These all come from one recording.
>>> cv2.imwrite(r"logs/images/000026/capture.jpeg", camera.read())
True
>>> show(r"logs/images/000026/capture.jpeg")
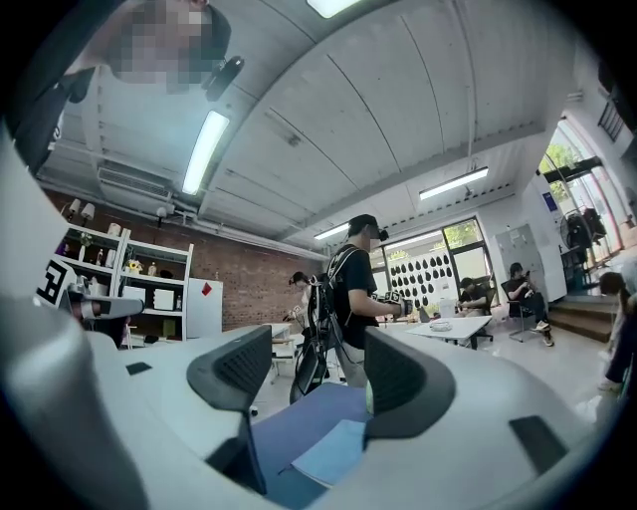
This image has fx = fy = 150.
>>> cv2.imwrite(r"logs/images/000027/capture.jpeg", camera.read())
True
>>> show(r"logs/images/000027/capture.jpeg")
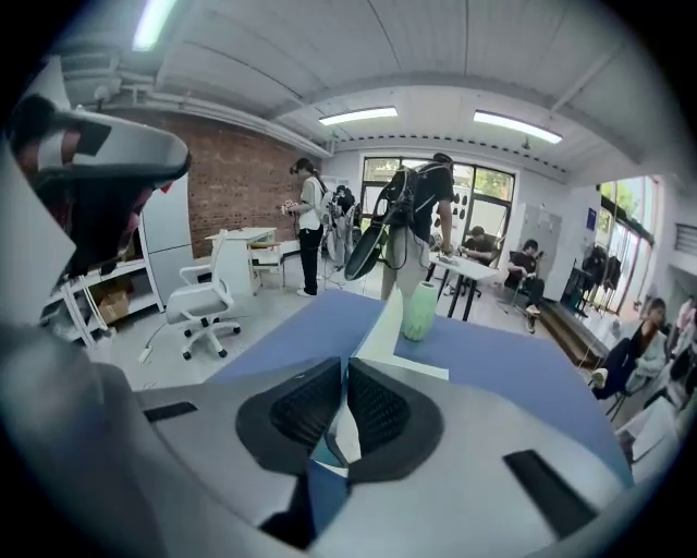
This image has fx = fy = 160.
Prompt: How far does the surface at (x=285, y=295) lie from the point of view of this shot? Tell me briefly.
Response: That's 7.3 feet.

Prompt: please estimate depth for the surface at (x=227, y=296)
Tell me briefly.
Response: Estimated at 3.6 feet.

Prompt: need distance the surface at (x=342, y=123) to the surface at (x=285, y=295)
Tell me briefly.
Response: Just about 12.0 feet.

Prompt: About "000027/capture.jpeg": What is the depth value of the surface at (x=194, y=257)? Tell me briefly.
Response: About 6.9 feet.

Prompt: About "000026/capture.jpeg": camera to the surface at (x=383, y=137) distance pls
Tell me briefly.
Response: About 5.2 feet.

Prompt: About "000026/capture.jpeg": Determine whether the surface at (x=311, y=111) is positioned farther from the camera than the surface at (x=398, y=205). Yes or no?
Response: no

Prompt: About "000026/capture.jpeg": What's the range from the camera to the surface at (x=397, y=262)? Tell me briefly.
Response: Estimated at 13.5 feet.

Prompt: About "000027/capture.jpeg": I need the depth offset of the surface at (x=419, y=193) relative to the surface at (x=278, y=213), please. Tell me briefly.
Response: Approximately -8.2 feet.

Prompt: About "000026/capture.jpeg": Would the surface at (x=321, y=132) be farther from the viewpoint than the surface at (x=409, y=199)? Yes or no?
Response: no

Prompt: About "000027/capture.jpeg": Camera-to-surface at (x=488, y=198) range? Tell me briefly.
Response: Around 9.7 feet.

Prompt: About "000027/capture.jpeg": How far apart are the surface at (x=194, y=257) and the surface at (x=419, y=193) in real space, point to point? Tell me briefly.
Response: I get 10.5 feet.

